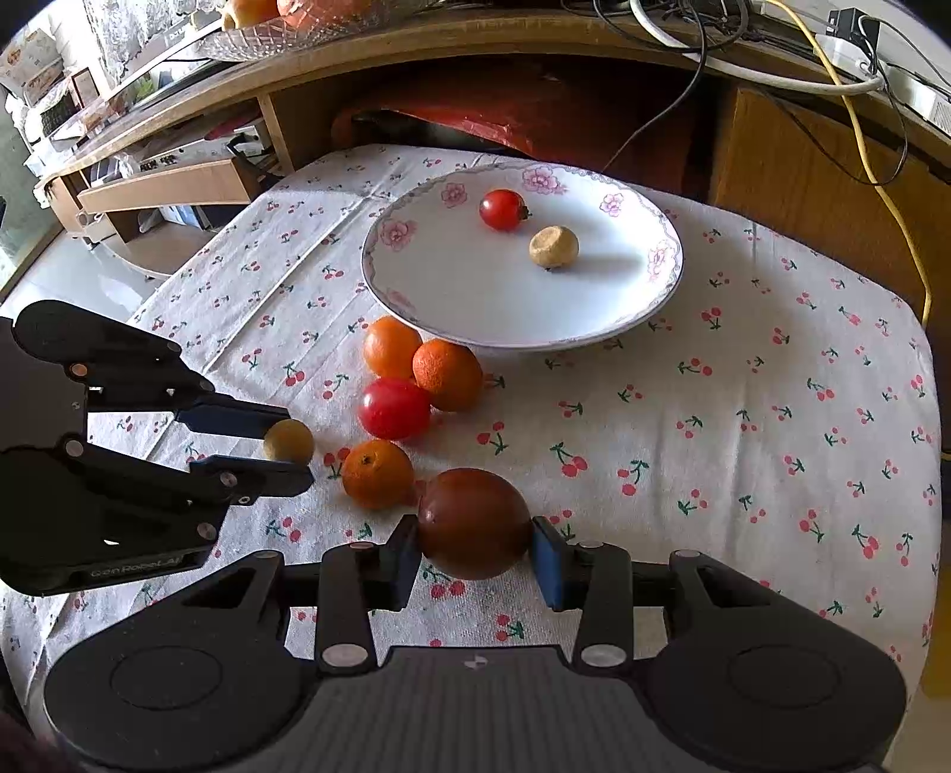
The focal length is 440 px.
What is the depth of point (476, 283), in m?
0.25
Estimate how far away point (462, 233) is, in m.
0.28
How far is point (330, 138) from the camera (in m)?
0.39
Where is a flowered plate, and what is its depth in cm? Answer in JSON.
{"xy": [453, 277], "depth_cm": 25.7}
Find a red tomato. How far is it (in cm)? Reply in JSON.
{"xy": [394, 406], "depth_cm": 19.3}
